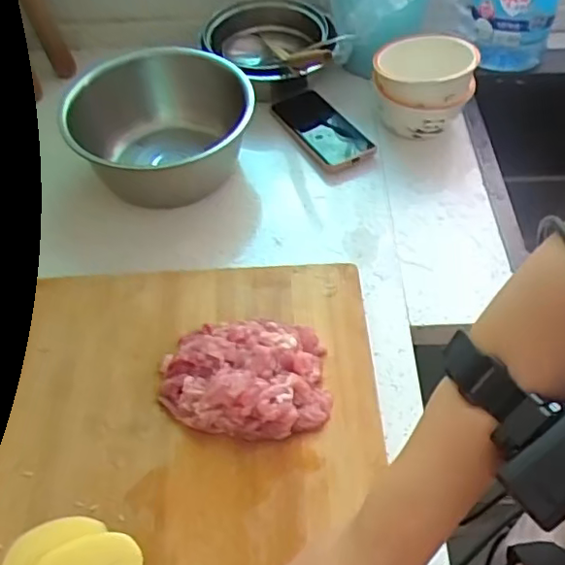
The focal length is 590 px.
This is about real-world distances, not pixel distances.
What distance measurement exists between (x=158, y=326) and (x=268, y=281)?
0.12m

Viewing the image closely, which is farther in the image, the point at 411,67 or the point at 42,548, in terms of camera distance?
the point at 411,67

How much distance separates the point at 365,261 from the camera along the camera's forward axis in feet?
2.23

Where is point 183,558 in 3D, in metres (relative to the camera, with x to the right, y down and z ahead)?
(-0.078, 0.220, 0.471)

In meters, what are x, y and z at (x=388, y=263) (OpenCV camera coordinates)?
(0.122, -0.022, 0.677)

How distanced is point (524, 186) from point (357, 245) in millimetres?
470

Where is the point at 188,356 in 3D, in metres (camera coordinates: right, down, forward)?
(-0.088, 0.070, 0.558)

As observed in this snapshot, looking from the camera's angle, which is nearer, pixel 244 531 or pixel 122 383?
pixel 244 531

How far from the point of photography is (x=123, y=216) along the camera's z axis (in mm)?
716

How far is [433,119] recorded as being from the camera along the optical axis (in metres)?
0.75

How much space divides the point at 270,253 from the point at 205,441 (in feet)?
0.81

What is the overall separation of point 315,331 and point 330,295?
51 millimetres

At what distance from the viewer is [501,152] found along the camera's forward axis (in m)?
0.97

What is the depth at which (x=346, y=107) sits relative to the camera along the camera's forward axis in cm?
83.8

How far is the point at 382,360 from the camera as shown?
1.985ft

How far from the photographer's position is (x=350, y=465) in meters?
0.52

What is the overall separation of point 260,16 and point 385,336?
0.52 m

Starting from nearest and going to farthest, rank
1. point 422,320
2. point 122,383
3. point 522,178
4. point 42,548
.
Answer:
point 42,548
point 122,383
point 422,320
point 522,178

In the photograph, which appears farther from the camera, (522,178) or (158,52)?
(522,178)

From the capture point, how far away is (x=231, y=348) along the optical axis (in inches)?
21.85

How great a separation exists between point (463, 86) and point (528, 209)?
0.39 m

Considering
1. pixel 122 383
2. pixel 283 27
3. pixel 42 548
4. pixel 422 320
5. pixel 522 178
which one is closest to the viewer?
pixel 42 548

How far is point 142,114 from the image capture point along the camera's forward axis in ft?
2.52
